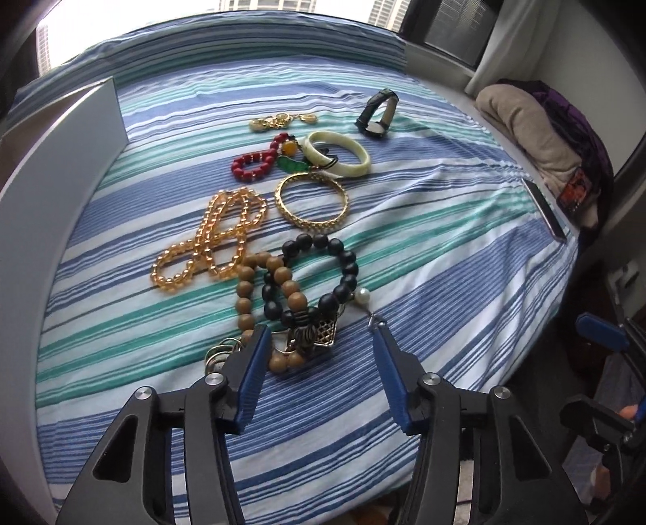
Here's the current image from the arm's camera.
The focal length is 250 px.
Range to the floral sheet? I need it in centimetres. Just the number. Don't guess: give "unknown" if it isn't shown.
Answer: unknown
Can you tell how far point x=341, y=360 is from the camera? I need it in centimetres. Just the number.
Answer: 15.5
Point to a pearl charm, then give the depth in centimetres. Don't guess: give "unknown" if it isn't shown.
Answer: x=365, y=296, 17.3 cm
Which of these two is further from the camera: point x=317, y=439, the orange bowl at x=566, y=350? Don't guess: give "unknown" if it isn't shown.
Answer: unknown
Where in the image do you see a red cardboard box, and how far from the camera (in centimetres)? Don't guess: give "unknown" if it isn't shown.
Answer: unknown
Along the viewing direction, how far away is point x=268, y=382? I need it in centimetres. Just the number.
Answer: 14.0
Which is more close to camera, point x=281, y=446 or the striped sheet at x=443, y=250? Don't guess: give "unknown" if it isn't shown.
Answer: point x=281, y=446
